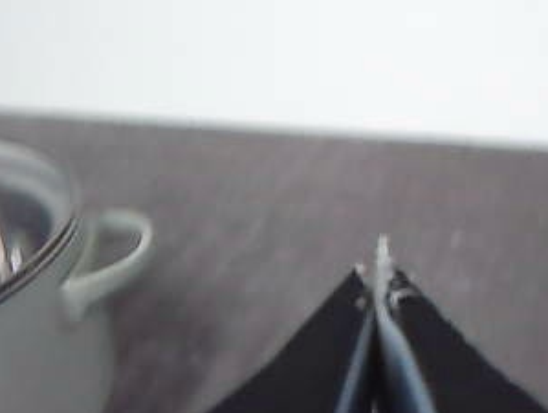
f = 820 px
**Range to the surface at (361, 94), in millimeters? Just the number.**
845

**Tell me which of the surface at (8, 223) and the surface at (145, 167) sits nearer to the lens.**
surface at (8, 223)

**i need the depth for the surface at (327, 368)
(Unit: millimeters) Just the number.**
97

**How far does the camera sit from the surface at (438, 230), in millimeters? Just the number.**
681

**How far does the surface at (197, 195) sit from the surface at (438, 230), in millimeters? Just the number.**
228

